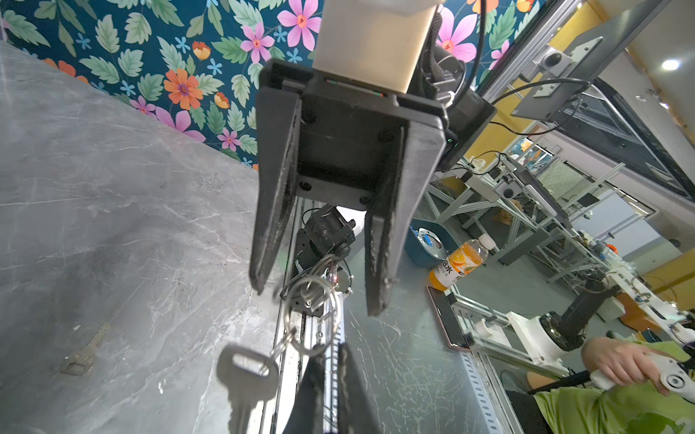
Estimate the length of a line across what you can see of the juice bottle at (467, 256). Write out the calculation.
Real span: about 20.3 cm
Opposite edges: (431, 284), (492, 239)
Apparent span = sqrt((492 - 431)^2 + (284 - 239)^2) = 76 px
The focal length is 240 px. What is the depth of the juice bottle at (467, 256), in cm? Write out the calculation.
Distance = focal length * real span / apparent span = 240 * 20.3 / 76 = 64.1 cm
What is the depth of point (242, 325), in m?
0.37
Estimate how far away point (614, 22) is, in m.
0.47
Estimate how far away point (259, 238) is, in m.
0.09
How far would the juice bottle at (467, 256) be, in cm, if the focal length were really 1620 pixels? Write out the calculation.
Distance = focal length * real span / apparent span = 1620 * 20.3 / 76 = 432.7 cm
